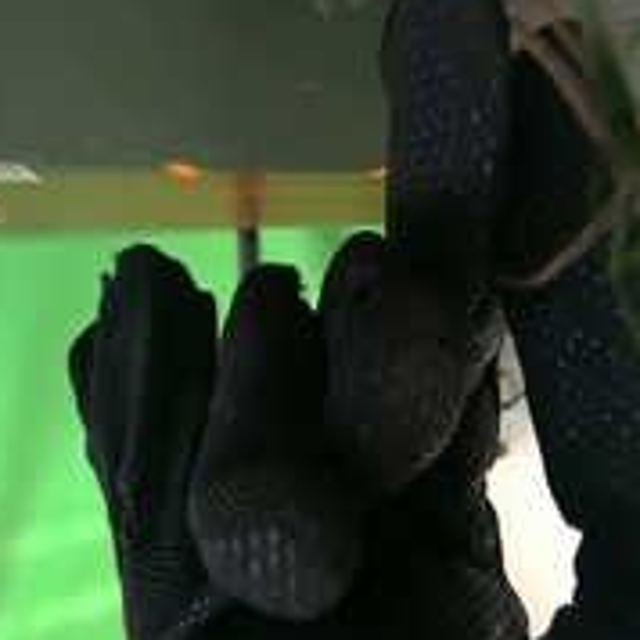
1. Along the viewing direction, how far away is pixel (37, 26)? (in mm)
It's 142 millimeters away.
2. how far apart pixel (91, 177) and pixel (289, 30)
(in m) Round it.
Around 0.16 meters.
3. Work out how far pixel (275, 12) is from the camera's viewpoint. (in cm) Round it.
Approximately 15 centimeters.
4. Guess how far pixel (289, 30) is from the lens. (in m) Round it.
0.16 meters.
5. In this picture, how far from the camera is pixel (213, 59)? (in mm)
Around 169 millimeters.
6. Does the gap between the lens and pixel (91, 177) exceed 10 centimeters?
Yep
